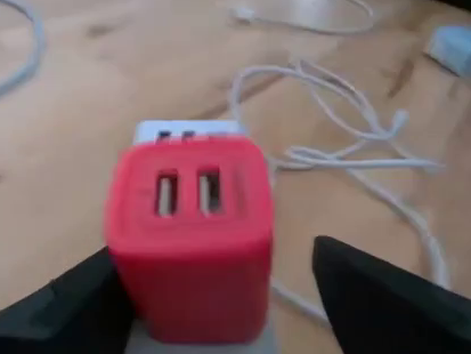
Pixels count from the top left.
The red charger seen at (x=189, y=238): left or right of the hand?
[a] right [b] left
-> [b]
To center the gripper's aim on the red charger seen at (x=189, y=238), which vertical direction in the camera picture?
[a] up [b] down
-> [a]
